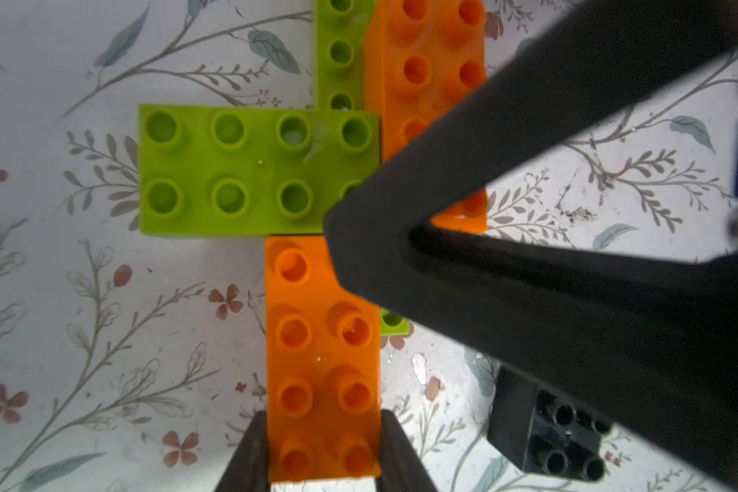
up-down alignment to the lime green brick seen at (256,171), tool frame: up: 73 millimeters
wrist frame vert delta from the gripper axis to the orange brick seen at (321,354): up: 32 millimeters
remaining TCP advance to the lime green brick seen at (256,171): 15 millimeters
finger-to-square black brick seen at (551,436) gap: 83 millimeters
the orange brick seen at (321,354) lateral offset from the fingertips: left: 2 millimeters
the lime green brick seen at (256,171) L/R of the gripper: left
